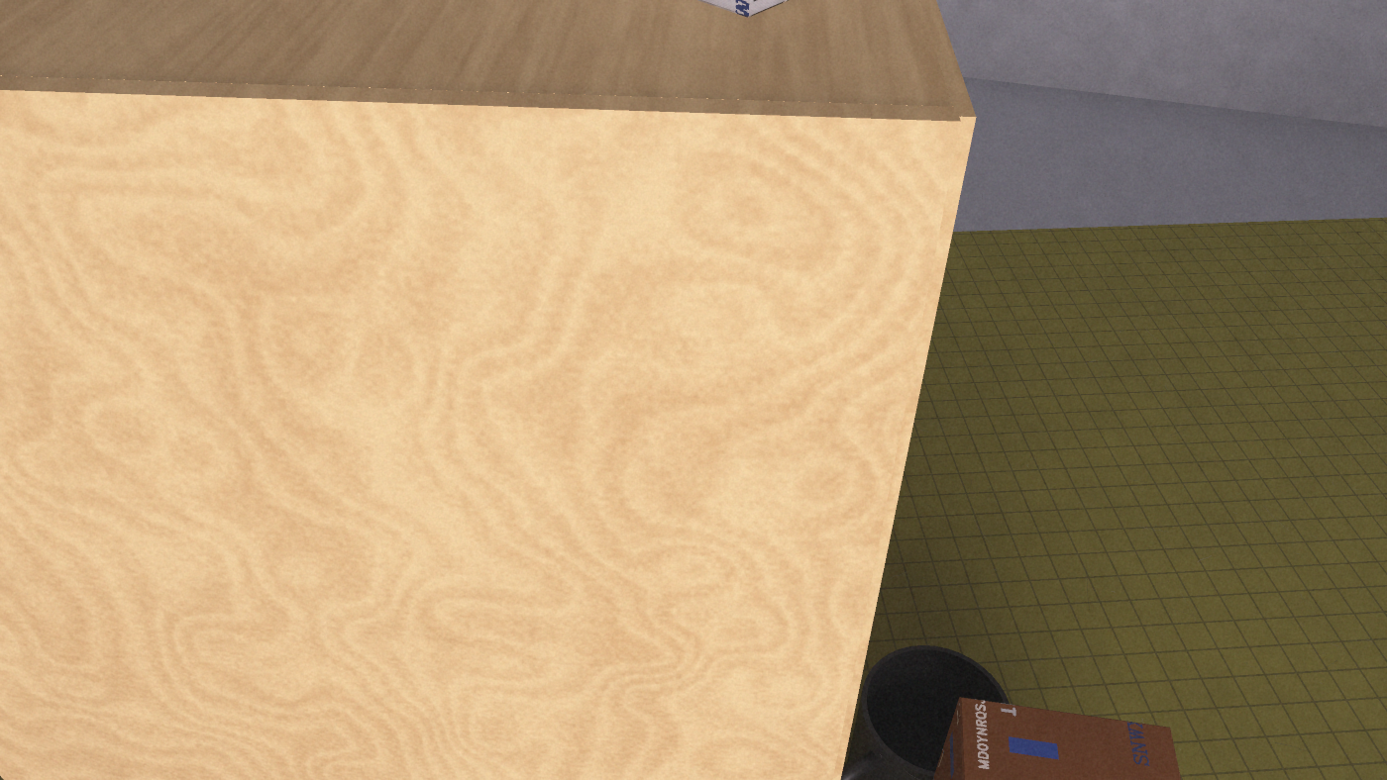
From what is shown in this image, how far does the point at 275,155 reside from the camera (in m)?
0.21

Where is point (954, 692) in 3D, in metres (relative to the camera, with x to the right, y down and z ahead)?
(0.160, 0.185, 0.624)

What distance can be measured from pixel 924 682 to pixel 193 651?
0.44 meters

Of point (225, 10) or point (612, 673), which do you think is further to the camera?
point (612, 673)

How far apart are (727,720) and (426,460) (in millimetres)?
142

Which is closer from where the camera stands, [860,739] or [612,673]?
[612,673]

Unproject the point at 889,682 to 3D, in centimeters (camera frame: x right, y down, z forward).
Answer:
(11.9, 17.8, 62.1)

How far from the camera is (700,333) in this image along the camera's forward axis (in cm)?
23.3

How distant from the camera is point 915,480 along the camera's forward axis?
83.6 centimetres

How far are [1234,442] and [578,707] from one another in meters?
0.74

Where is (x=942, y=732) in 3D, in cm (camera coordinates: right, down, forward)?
(16.0, 22.0, 65.4)

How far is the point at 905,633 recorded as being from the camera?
0.72 metres

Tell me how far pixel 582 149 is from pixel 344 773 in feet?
0.91

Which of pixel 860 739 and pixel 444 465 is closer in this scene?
pixel 444 465

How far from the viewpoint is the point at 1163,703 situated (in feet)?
2.24

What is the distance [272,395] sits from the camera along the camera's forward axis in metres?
0.25

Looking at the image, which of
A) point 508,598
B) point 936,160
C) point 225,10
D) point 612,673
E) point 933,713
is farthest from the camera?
point 933,713

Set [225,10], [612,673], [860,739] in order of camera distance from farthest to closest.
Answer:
[860,739]
[612,673]
[225,10]

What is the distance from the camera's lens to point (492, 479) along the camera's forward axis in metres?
0.27

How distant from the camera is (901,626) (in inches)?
28.62

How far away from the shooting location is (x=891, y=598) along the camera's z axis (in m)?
0.74

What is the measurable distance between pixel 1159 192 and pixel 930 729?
83.62 inches

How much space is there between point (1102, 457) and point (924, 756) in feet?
1.11
